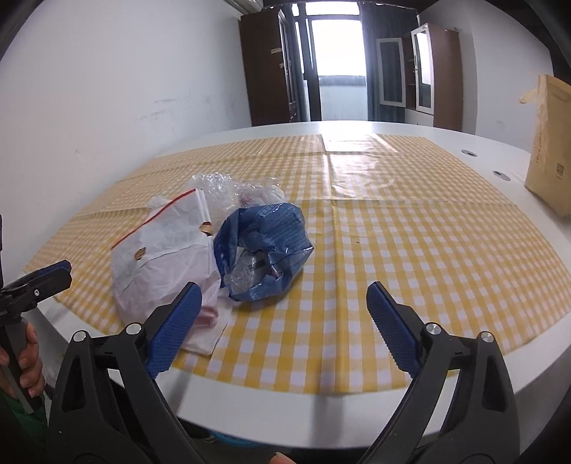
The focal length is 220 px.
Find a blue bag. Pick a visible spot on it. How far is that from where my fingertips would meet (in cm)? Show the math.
Where the fingertips would meet: at (285, 287), depth: about 12.9 cm
Blue bag: at (262, 245), depth: about 19.1 cm
Ahead = object depth - fingertip depth = 19.1 - 12.9 = 6.2 cm
Right of the fingertips: about -1.9 cm
Down from the fingertips: about -2.0 cm
Total distance = sqrt(ahead^2 + right^2 + down^2) = sqrt(6.2^2 + (-1.9)^2 + (-2.0)^2) = 6.8 cm
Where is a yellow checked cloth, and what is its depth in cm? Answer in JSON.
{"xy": [395, 211], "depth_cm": 28.7}
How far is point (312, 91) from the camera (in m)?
2.896
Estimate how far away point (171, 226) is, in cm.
18.7
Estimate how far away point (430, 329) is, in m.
0.064
